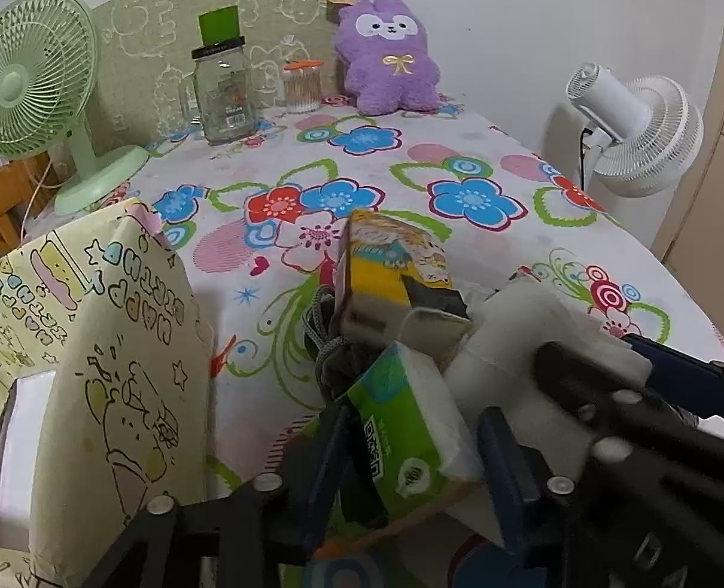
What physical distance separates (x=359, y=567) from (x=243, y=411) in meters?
0.09

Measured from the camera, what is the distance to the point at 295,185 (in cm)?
32.8

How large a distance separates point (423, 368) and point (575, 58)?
0.81m

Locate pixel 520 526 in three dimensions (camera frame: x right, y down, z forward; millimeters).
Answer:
(31, 47, 59)

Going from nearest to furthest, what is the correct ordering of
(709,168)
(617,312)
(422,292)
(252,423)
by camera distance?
(422,292)
(252,423)
(617,312)
(709,168)

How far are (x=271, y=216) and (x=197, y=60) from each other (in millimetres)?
283

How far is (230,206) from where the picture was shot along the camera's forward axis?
1.024 ft

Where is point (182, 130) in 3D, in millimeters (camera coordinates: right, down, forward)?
(-312, -279, 532)

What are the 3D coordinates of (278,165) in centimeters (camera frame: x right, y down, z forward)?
(-8.9, -13.3, 36.3)

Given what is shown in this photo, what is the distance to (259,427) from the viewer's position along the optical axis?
16.4 centimetres

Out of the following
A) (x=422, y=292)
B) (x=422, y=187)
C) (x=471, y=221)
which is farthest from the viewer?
(x=422, y=187)

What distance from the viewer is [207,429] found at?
0.17m

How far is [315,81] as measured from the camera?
0.47 meters

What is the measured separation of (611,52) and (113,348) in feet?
3.16

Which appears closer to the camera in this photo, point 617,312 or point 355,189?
point 617,312

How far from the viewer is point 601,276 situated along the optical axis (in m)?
0.22

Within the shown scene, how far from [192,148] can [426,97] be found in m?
0.33

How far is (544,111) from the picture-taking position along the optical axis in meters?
0.66

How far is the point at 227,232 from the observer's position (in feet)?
0.93

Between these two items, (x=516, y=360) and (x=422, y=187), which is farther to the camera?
(x=422, y=187)

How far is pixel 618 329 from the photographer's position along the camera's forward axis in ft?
0.60

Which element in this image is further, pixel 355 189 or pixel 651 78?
pixel 651 78

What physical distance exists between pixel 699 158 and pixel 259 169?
119.5 cm
